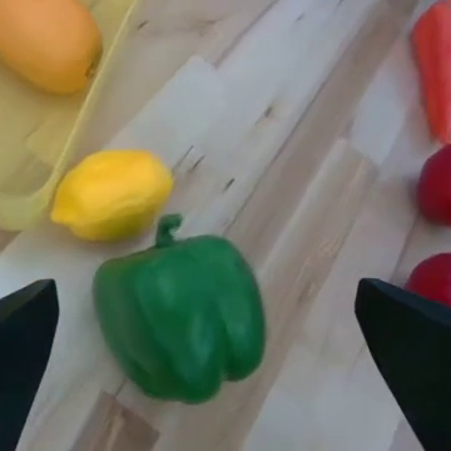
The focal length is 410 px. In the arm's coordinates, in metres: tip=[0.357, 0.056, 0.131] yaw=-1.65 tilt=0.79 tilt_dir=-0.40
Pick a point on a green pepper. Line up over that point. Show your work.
Green pepper: pixel (179, 312)
Where the gripper would land: (141, 337)
Offset right in the picture: about 0.013 m
Offset up in the picture: about 0.009 m
Picture right, in the arm's axes = (cos(yaw), sin(yaw)) = (cos(-1.65), sin(-1.65)) = (-0.079, -0.997)
Picture up, in the arm's axes = (-sin(yaw), cos(yaw)) = (0.997, -0.079)
Move = offset right * picture right + offset up * picture up = 0.013 * (-0.079, -0.997) + 0.009 * (0.997, -0.079) = (0.008, -0.014) m
New position = tip + move = (0.357, 0.056) + (0.008, -0.014) = (0.365, 0.042) m
Distance to move = sqrt(0.008^2 + (-0.014)^2) = 0.016 m
Lined up before the move (within 0.02 m)? 0.016 < 0.02, so yes
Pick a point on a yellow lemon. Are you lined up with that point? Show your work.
Yellow lemon: pixel (113, 194)
Where the gripper would land: (141, 337)
Offset right in the picture: about -0.014 m
Offset up in the picture: about 0.073 m
Picture right, in the arm's axes = (cos(yaw), sin(yaw)) = (cos(-1.65), sin(-1.65)) = (-0.079, -0.997)
Picture up, in the arm's axes = (-sin(yaw), cos(yaw)) = (0.997, -0.079)
Move = offset right * picture right + offset up * picture up = -0.014 * (-0.079, -0.997) + 0.073 * (0.997, -0.079) = (0.074, 0.008) m
New position = tip + move = (0.357, 0.056) + (0.074, 0.008) = (0.431, 0.064) m
Distance to move = sqrt(0.074^2 + 0.008^2) = 0.074 m
Lined up (within 0.02 m)? 0.074 >= 0.02, so no
